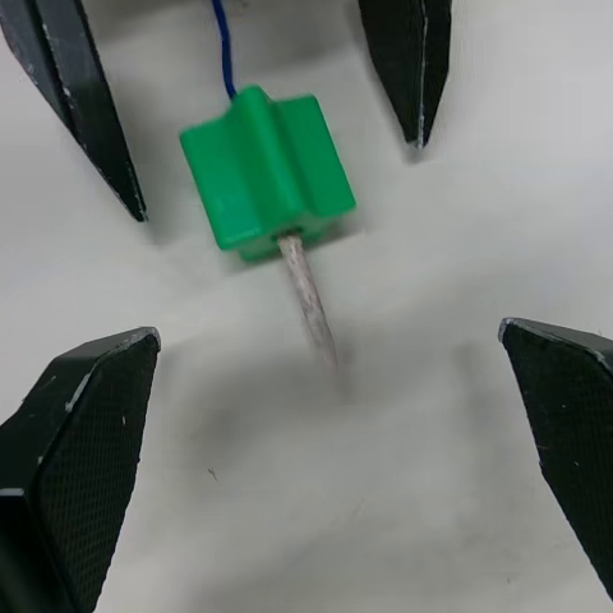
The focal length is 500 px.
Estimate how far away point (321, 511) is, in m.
0.116
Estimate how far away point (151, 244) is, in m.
0.126
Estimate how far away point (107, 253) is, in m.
0.125
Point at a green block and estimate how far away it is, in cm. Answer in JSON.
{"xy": [264, 162], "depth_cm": 10.8}
